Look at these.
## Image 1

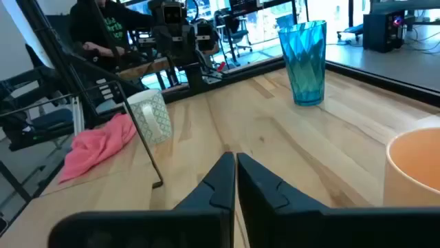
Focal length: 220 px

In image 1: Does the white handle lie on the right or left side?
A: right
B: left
B

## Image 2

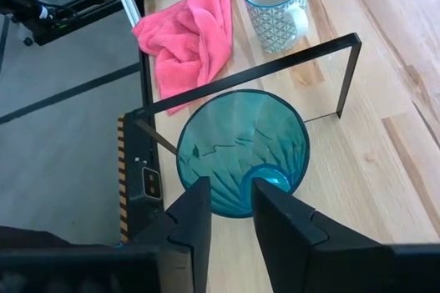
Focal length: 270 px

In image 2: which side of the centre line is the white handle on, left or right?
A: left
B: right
B

